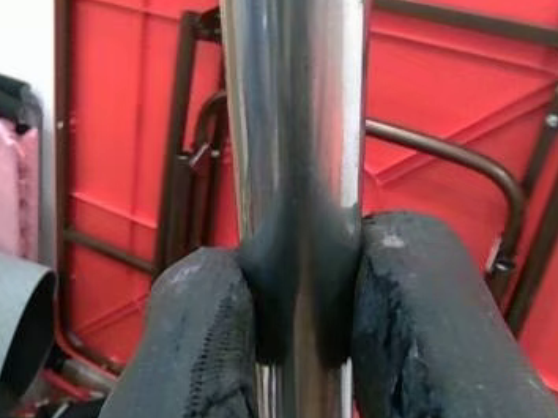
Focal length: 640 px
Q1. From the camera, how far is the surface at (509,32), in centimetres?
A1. 60.3 cm

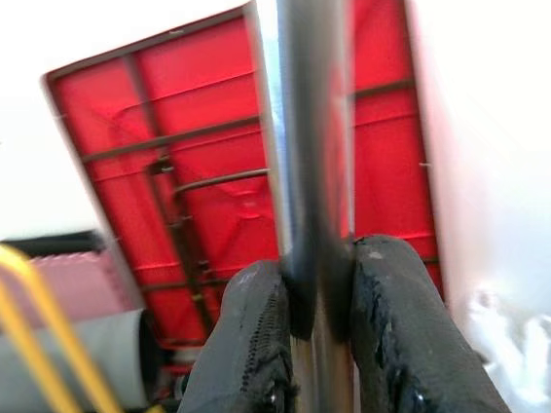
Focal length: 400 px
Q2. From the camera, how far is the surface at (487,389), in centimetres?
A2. 7.3 cm

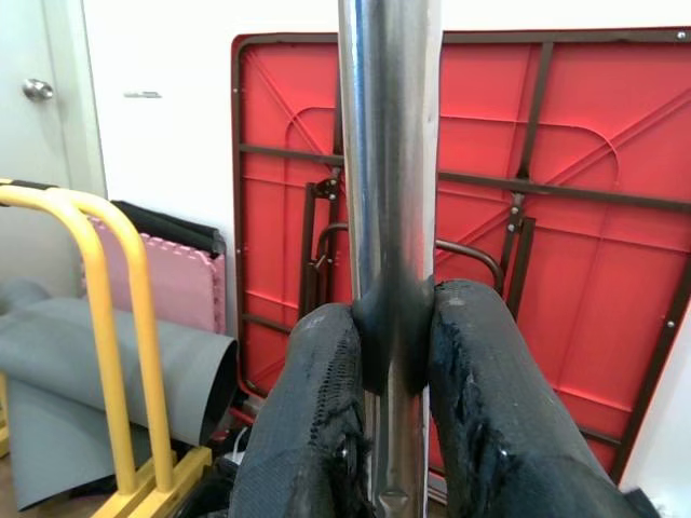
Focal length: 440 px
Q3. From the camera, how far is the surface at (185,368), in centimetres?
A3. 100.5 cm

